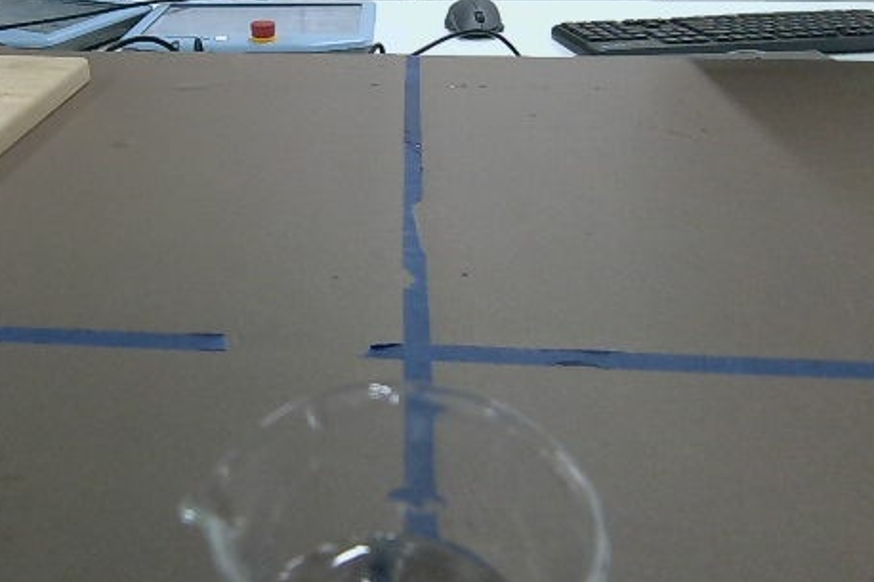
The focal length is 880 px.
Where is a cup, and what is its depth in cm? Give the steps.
Location: (386, 506)
Edge pixels: (182, 506), (600, 506)
Apparent span = 600 - 182 = 418 px
True span ≈ 11.9 cm
Depth = focal length * true span / apparent span = 880 * 11.9 / 418 = 25.1 cm
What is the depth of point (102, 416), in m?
0.291
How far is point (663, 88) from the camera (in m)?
0.609
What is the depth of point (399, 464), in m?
0.269
